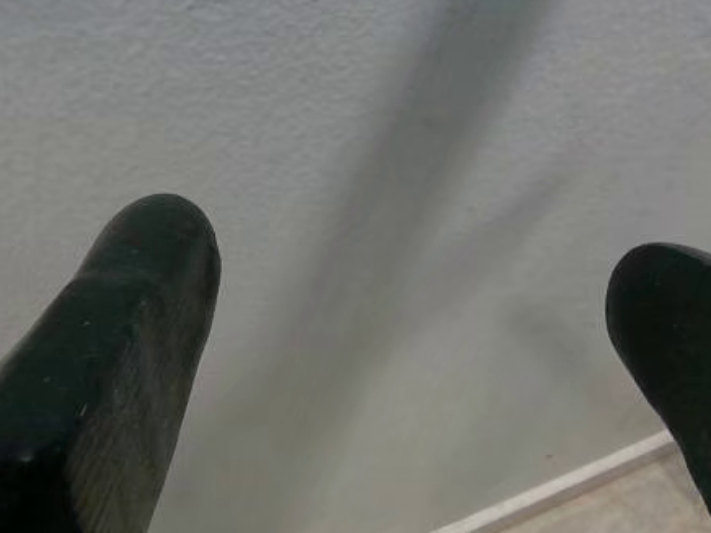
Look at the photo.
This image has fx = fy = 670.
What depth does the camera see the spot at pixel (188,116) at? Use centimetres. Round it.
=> The spot at pixel (188,116) appears at a camera distance of 18 centimetres.
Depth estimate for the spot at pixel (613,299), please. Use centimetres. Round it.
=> The z-distance from the camera to the spot at pixel (613,299) is 10 centimetres.
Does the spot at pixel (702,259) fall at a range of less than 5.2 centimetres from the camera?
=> no
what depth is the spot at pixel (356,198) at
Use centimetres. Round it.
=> The spot at pixel (356,198) is at a depth of 24 centimetres.
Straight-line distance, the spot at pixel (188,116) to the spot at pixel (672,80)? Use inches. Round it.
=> The 3D distance between the spot at pixel (188,116) and the spot at pixel (672,80) comes to 7 inches.
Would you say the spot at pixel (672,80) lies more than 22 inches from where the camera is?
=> no
